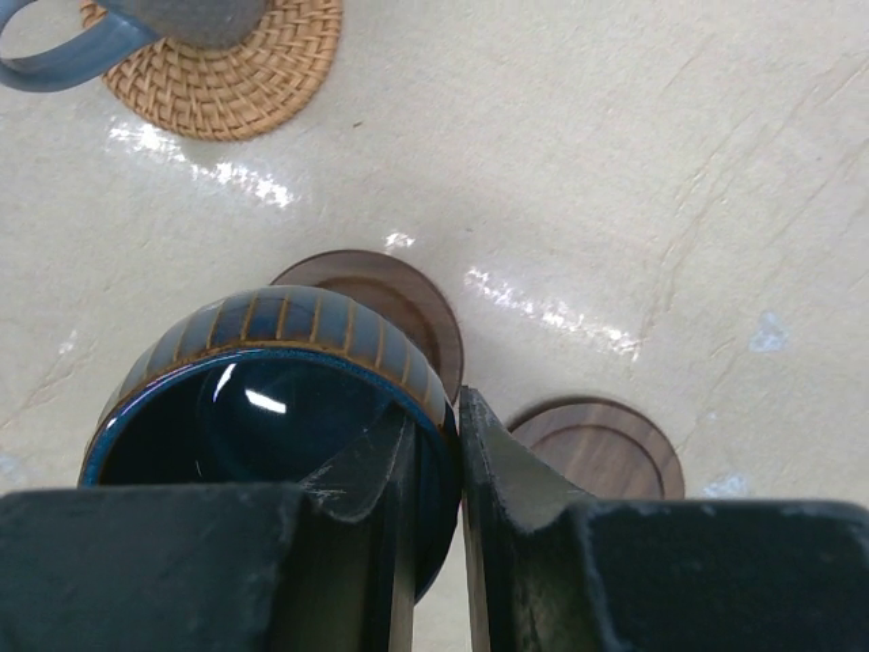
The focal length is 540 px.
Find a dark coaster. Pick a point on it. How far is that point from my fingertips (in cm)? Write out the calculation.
Where the fingertips would meet: at (440, 398), depth ~ 14.9 cm
Dark coaster: at (384, 284), depth ~ 21.3 cm
Ahead = object depth - fingertip depth = 21.3 - 14.9 = 6.4 cm
Right of the fingertips ~ -2.3 cm
Down from the fingertips ~ -3.8 cm
Distance = sqrt(ahead**2 + right**2 + down**2) = sqrt(6.4**2 + (-2.3)**2 + (-3.8)**2) = 7.8 cm
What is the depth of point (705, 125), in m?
0.21
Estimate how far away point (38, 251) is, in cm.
21.4
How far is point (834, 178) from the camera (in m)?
0.22
